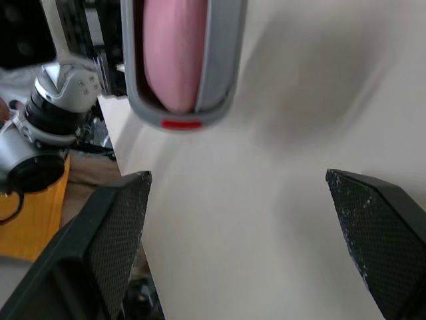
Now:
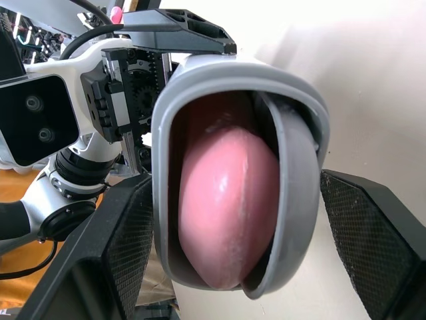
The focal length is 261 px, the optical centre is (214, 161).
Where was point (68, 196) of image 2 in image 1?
[39, 145]
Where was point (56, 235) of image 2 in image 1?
[25, 185]
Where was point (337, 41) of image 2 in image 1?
out of view
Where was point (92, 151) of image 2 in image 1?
[65, 98]
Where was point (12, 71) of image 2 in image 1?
out of view
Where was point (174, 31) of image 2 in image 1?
out of view
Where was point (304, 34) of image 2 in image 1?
out of view
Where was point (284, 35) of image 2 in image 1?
out of view
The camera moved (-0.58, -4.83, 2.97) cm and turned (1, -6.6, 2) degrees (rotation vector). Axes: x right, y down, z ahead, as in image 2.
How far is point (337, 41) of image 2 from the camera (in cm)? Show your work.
Same point in image 1: out of view, so can't triangulate
Estimated depth ≈ 14.0 cm
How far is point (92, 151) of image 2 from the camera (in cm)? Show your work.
Same point in image 1: (65, 98)
Lens distortion: small
Corrected for the turn = (65, 98) rotated by (-1, 6.6, -2) degrees = (101, 111)
Disparity in y = 111 − 151 = -40 px
Pixels from centre = 111 − 161 = -50 px
Depth = (focal length × move down − pixels from centre × move ahead) ÷ disparity = (261 × (-4.83) − (-50) × 2.97) ÷ (-40) = (-1260.63 − (-148.5)) ÷ (-40) = -1112.13 ÷ (-40) = 27.8 cm
